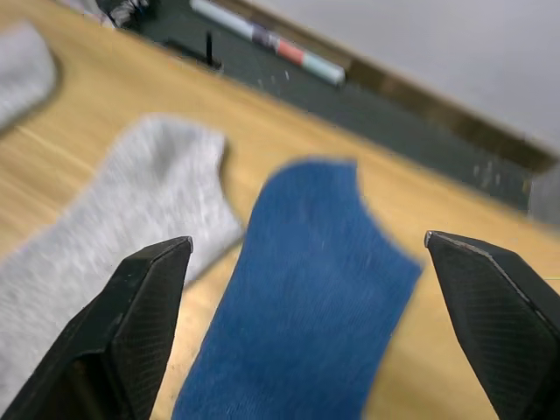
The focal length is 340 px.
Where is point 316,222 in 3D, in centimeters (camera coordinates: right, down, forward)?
(2.1, 1.0, 20.3)

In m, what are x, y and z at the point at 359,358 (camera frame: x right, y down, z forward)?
(0.039, 0.076, 0.170)

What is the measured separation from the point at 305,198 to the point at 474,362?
139mm

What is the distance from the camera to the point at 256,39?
1131 millimetres

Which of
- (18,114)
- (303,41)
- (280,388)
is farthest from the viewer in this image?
(303,41)

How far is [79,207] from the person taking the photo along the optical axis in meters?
0.199

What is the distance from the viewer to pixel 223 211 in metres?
0.204

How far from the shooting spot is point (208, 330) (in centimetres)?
17.3

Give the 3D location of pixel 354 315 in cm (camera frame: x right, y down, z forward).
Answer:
(3.9, 5.7, 17.9)

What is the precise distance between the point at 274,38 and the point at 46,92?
972 mm

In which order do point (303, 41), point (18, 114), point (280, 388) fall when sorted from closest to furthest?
point (280, 388) → point (18, 114) → point (303, 41)

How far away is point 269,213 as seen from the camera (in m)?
0.203

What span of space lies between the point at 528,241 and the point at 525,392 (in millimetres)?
179

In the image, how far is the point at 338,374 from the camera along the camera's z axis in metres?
0.166

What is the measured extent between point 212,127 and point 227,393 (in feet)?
0.542

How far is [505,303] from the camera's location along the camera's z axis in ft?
0.223

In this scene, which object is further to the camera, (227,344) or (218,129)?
(218,129)

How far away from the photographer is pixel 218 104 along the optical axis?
249 millimetres

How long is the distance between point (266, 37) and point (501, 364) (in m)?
1.188

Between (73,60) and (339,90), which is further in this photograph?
(339,90)

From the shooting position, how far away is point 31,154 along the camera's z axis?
224 millimetres

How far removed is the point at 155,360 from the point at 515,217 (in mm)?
228

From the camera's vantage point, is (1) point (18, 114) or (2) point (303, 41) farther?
(2) point (303, 41)
